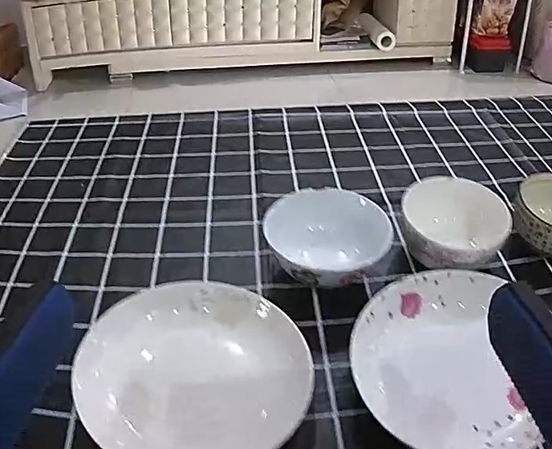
| pixel (370, 46) depth (from camera) (inches) | 70 |
| depth of pixel (332, 170) (inches) | 23 |
| nearer to lens (pixel (259, 127) / pixel (105, 55)) | pixel (259, 127) |
| pixel (259, 127) → pixel (456, 348) length (inches) | 16 |
| distance from camera to pixel (456, 348) (inches) | 15 |
| camera-to-pixel (38, 435) distance (inches) | 12 |
| pixel (120, 217) depth estimate (inches) | 20 |
